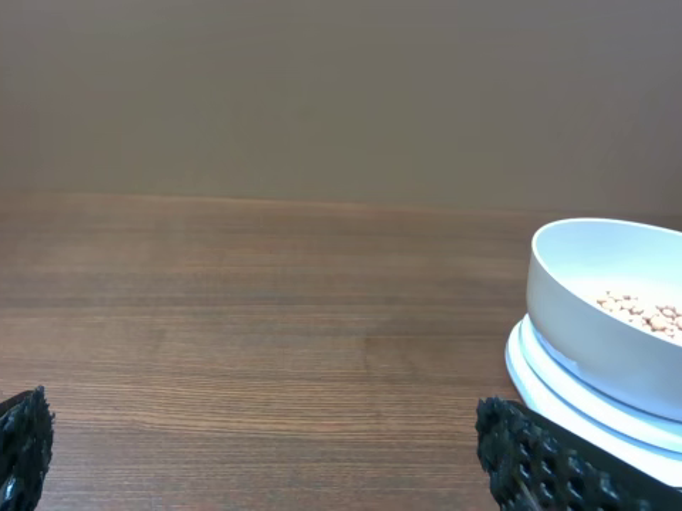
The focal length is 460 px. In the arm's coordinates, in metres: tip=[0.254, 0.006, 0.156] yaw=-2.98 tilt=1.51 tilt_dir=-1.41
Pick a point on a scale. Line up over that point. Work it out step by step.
Scale: pixel (678, 452)
Spot straight below the gripper: below the image
Offset right in the image ≈ 0.238 m
Offset up in the image ≈ 0.108 m
Image right, in the arm's axes = (cos(yaw), sin(yaw)) = (cos(-2.98), sin(-2.98)) = (-0.987, -0.161)
Image up, in the arm's axes = (-sin(yaw), cos(yaw)) = (0.161, -0.987)
Move = offset right · image right + offset up · image up = 0.238 · (-0.987, -0.161) + 0.108 · (0.161, -0.987) = (-0.218, -0.145) m
Target = tip + move = (0.254, 0.006) + (-0.218, -0.145) = (0.036, -0.139) m
Length of the move = √((-0.218)² + (-0.145)²) = 0.262 m
Lined up to begin with (within 0.02 m)? 0.262 ≥ 0.02, so no
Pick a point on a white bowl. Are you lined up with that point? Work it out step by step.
White bowl: pixel (596, 254)
Spot straight below the gripper: below the image
Offset right in the image ≈ 0.255 m
Offset up in the image ≈ 0.249 m
Image right, in the arm's axes = (cos(yaw), sin(yaw)) = (cos(-2.98), sin(-2.98)) = (-0.987, -0.161)
Image up, in the arm's axes = (-sin(yaw), cos(yaw)) = (0.161, -0.987)
Move = offset right · image right + offset up · image up = 0.255 · (-0.987, -0.161) + 0.249 · (0.161, -0.987) = (-0.212, -0.287) m
Target = tip + move = (0.254, 0.006) + (-0.212, -0.287) = (0.042, -0.281) m
Length of the move = √((-0.212)² + (-0.287)²) = 0.357 m
Lined up (within 0.02 m)? 0.357 ≥ 0.02, so no
